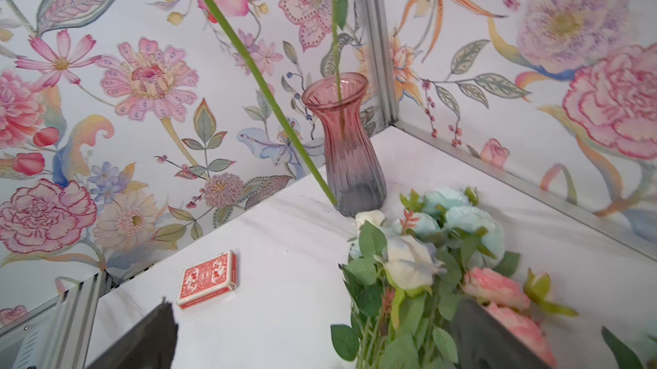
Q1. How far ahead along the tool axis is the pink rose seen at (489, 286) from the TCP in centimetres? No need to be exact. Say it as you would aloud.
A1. fifteen centimetres

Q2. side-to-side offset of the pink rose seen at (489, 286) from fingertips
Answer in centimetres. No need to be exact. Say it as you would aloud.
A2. eighteen centimetres to the right

